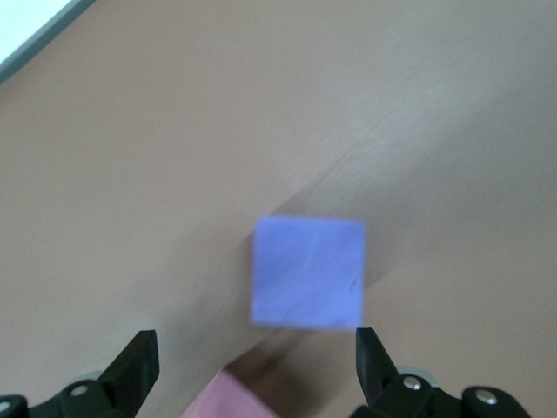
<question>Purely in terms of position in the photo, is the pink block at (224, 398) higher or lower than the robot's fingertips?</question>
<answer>lower</answer>
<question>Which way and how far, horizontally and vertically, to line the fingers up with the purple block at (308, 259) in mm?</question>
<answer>right: 26 millimeters and up: 31 millimeters</answer>
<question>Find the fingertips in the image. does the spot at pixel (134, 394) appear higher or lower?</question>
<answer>lower</answer>
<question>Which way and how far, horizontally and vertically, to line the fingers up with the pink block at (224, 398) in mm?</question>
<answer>left: 26 millimeters and down: 74 millimeters</answer>
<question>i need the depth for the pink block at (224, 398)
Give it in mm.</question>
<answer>roughly 226 millimeters</answer>
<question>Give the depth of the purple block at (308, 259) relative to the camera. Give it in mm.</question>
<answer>roughly 184 millimeters</answer>
